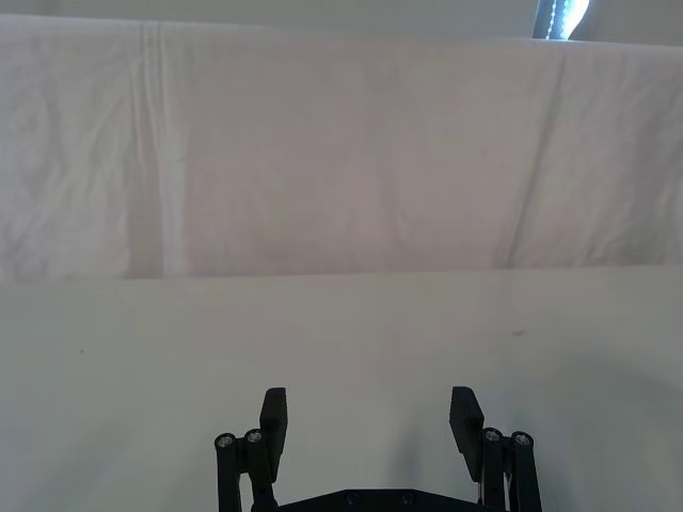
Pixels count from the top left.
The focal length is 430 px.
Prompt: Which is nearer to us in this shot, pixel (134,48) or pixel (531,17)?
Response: pixel (134,48)

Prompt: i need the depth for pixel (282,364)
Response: roughly 0.398 m

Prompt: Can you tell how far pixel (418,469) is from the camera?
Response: roughly 0.300 m

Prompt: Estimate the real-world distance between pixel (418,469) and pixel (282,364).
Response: roughly 0.157 m

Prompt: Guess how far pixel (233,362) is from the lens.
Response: roughly 0.400 m

